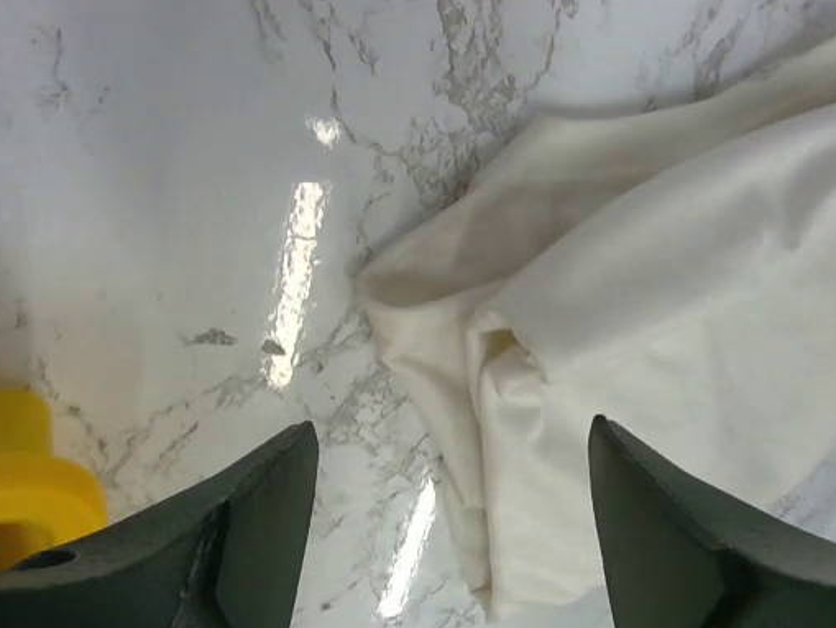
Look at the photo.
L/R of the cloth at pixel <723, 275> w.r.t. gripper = right
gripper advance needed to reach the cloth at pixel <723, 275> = 0.084 metres
